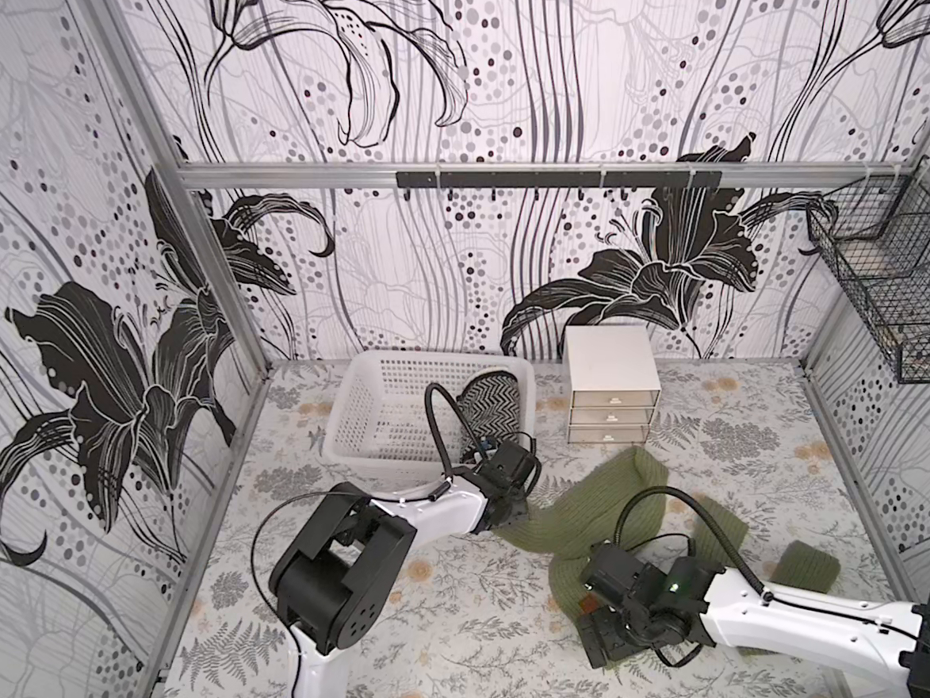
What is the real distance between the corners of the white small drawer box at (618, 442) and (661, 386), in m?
0.14
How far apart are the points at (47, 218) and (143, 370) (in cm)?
25.4
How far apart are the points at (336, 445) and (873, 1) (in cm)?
101.6
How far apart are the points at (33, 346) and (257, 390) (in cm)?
58.2
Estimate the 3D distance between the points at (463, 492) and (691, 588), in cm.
27.1
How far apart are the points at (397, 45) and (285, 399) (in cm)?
67.7
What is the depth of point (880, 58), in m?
0.83
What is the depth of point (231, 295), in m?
1.10
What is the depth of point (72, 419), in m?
0.74
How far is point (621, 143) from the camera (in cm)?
91.9
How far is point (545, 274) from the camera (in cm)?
112.5
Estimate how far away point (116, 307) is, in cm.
82.1
